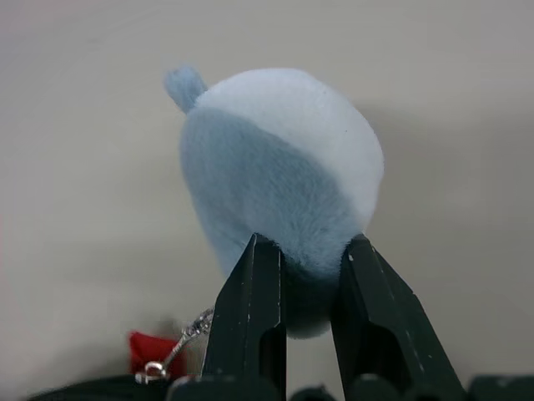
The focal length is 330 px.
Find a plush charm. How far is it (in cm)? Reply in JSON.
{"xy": [282, 160], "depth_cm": 7.3}
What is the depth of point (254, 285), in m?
0.065
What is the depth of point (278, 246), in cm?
7.5
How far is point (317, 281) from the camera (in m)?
0.074
